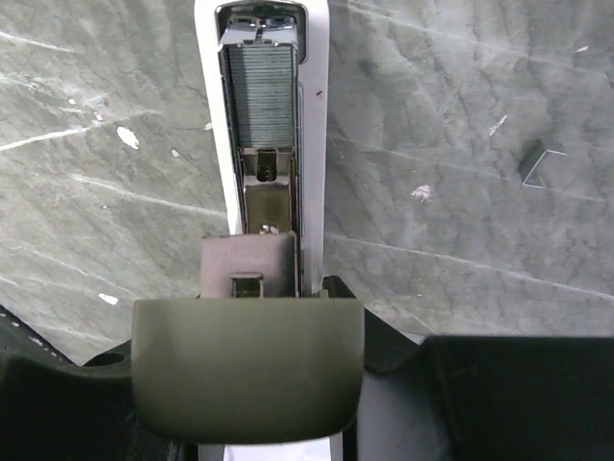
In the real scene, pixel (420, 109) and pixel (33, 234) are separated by 16 cm, point to point.
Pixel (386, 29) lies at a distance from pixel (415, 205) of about 6 cm.
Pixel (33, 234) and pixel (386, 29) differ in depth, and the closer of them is pixel (386, 29).
